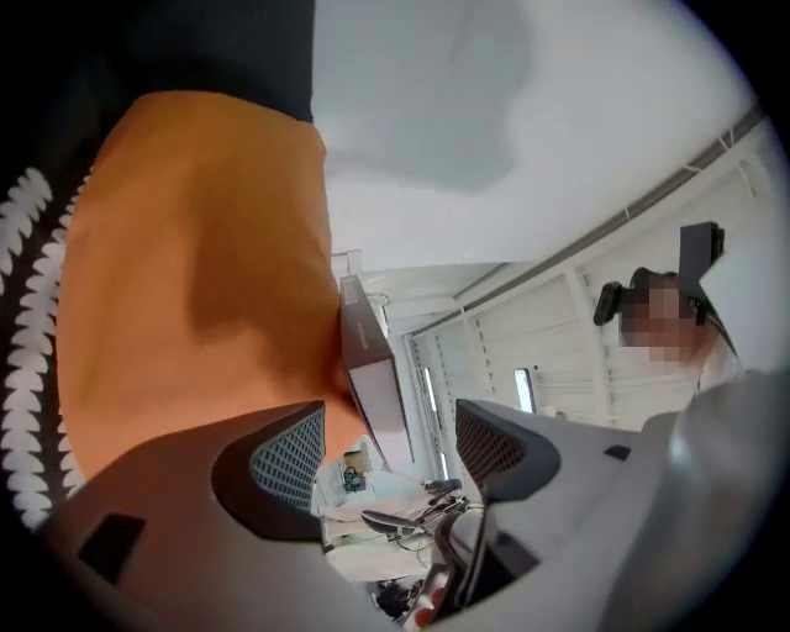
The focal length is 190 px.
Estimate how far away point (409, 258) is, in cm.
113.4
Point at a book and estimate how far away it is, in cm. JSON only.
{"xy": [368, 361], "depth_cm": 10.3}
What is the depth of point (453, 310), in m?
3.42
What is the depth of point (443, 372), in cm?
471.8
